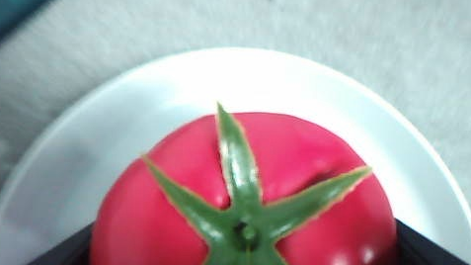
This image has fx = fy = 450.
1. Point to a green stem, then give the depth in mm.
(247, 232), 100mm
